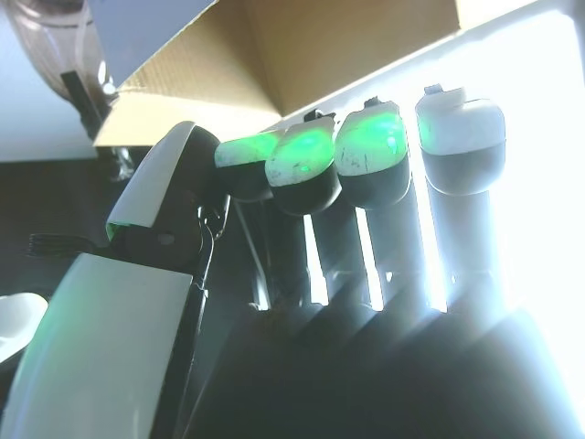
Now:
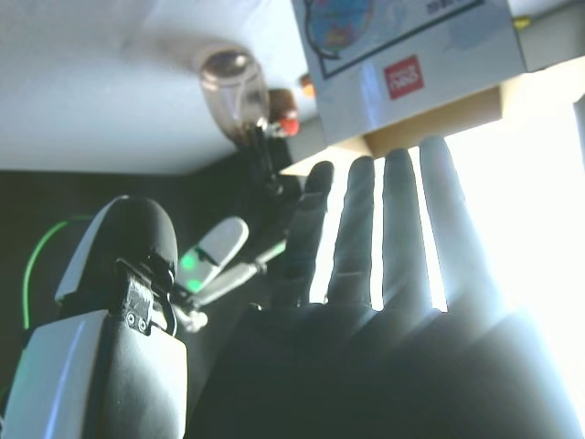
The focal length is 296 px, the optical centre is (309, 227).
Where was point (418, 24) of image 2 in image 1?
out of view
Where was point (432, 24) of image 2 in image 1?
out of view
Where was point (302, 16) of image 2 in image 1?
out of view
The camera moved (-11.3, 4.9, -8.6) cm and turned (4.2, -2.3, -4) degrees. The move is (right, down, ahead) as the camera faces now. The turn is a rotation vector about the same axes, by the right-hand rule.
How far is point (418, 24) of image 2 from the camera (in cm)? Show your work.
Match in image 1: out of view, so can't triangulate
Depth by eye ≈ 21.3 cm
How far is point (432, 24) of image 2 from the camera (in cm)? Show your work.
Match in image 1: out of view, so can't triangulate
Depth by eye ≈ 20.8 cm
